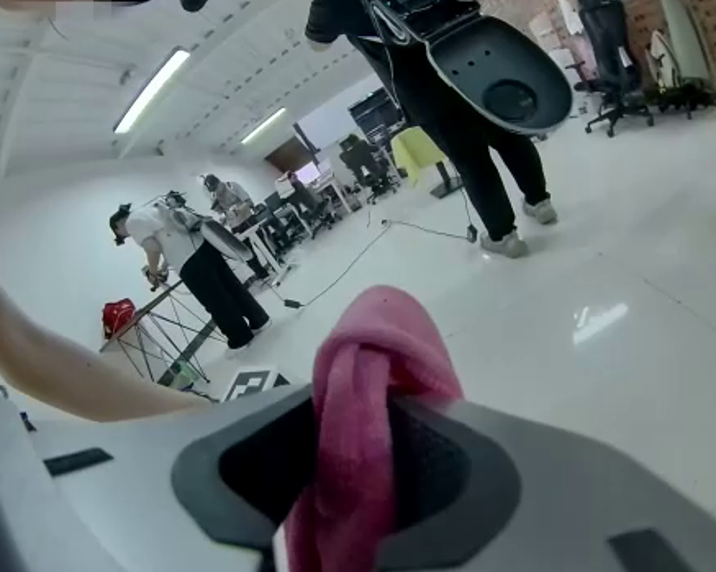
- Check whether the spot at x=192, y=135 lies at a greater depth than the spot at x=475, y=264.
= Yes
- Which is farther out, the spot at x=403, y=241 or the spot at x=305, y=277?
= spot at x=305, y=277
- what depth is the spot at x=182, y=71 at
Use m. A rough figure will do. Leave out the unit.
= 1.9
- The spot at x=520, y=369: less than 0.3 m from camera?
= No
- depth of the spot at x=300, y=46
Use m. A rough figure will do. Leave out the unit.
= 2.9
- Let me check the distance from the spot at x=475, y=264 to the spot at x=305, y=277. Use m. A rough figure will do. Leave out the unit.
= 1.9
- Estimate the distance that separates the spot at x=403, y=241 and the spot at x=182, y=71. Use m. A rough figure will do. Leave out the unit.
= 3.2
